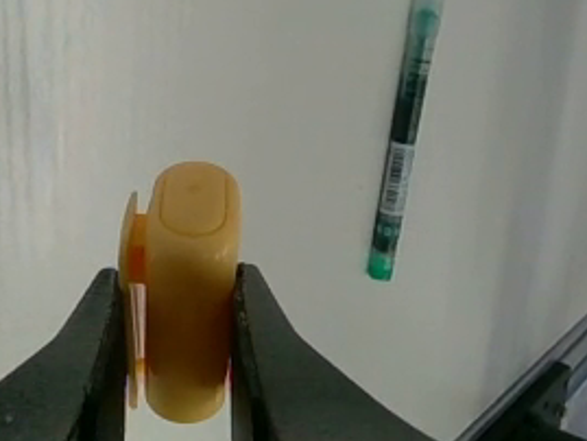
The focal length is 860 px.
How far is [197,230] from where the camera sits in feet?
0.404

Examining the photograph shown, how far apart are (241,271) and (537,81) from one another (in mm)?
381

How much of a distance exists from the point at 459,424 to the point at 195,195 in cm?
42.6

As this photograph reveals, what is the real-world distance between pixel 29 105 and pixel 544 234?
0.431 metres

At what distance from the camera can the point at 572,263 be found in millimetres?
639

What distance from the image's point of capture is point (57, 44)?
0.197m

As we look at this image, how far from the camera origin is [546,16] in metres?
0.468

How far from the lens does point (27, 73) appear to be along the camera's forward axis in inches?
7.54

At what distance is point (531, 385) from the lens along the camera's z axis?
620 mm

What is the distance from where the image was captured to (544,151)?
1.713 ft

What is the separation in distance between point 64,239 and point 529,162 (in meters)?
0.345

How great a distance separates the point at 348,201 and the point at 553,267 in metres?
0.304

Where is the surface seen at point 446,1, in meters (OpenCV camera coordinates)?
(0.063, -0.092, 0.362)

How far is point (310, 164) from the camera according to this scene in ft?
1.008

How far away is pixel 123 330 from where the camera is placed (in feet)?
0.391

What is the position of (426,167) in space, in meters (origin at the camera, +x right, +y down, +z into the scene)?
(0.058, -0.024, 0.389)

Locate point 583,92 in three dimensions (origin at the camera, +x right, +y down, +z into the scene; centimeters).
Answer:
(17.9, -8.0, 55.5)
